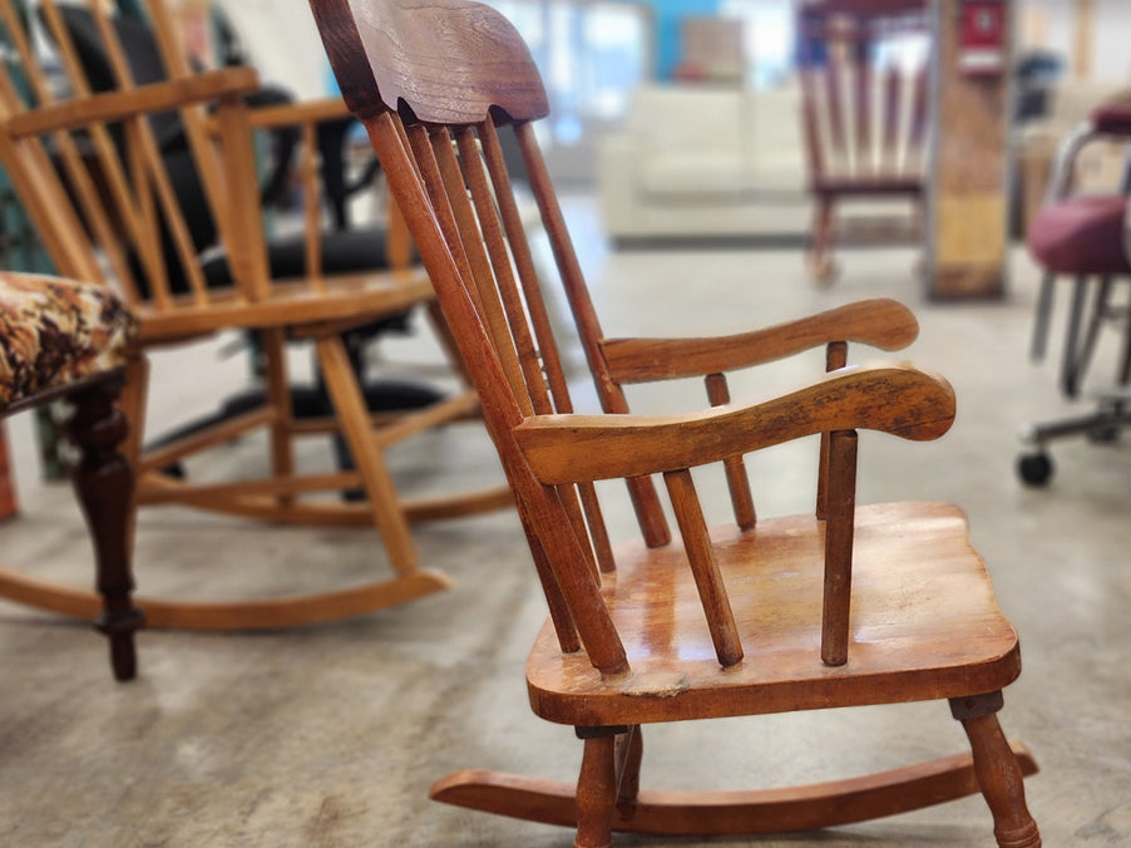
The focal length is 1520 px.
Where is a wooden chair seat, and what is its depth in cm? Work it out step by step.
Pixel: (781, 615)
Endpoints: (528, 667), (989, 595)
Apparent size = √((989 - 528)² + (667 - 595)²) = 467 px
True size ≈ 31.6 cm
Distance = focal length × true size / apparent size = 1520 × 31.6 / 467 = 102.9 cm
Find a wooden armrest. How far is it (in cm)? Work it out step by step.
Pixel: (739, 427)
Endpoints: (531, 459), (952, 394)
Apparent size = √((952 - 531)² + (459 - 394)²) = 426 px
True size ≈ 25.5 cm
Distance = focal length × true size / apparent size = 1520 × 25.5 / 426 = 91.0 cm
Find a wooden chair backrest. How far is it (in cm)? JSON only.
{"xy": [484, 249], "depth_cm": 106.2}
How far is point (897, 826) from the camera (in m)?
1.32
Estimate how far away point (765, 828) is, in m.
1.29
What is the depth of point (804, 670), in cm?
96.3
